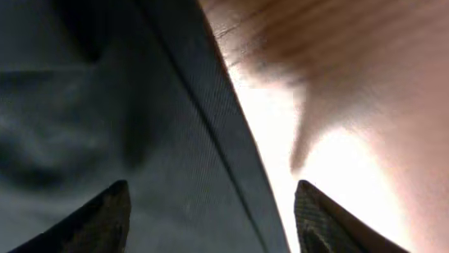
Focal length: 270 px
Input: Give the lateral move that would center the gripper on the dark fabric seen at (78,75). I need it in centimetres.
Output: It comes to 4.3 cm to the left.
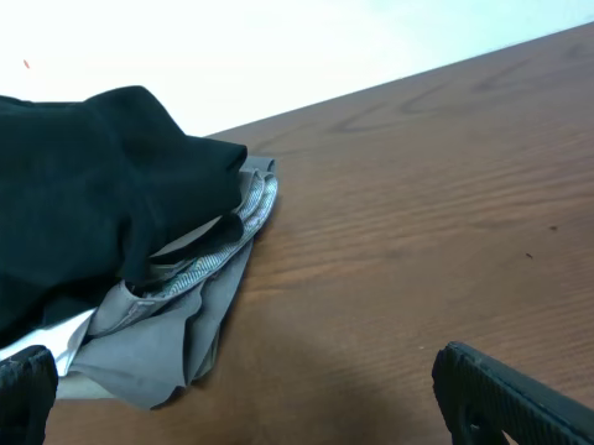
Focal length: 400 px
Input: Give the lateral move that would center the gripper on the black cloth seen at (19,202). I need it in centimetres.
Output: It comes to 11.7 cm to the left.
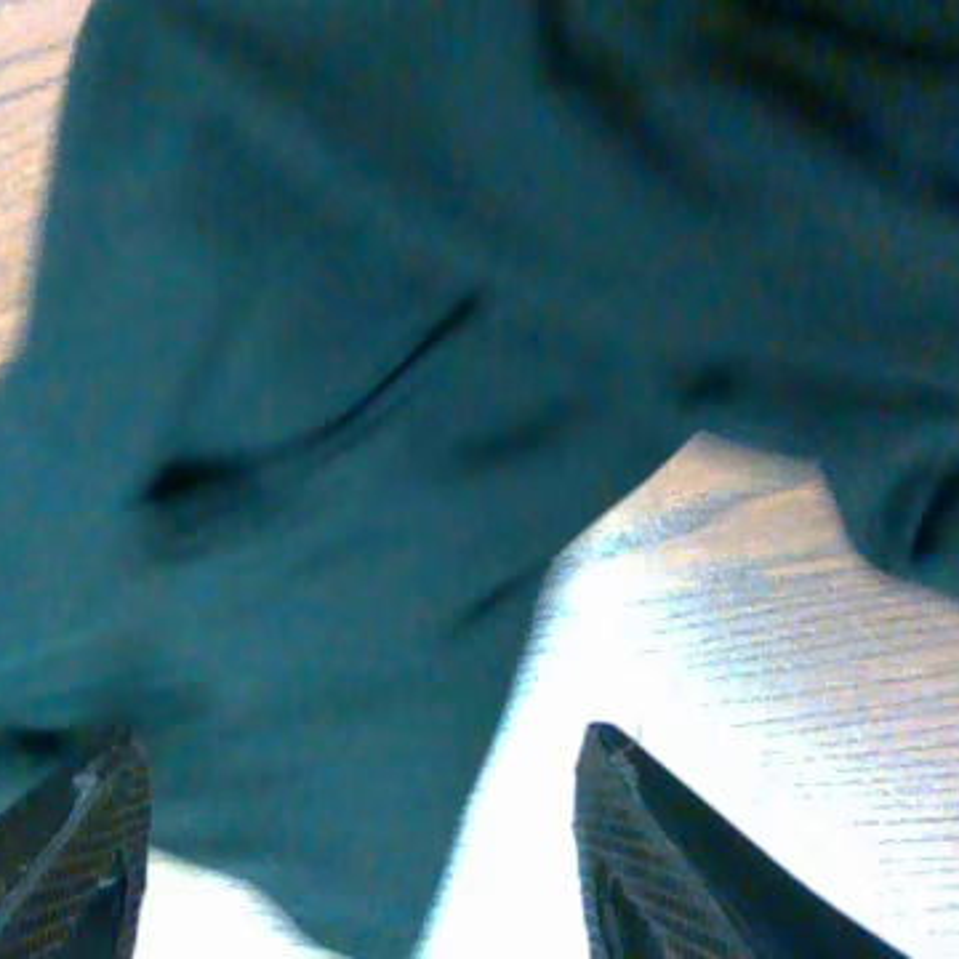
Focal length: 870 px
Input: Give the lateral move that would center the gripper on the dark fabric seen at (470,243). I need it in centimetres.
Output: It comes to 2.9 cm to the right.
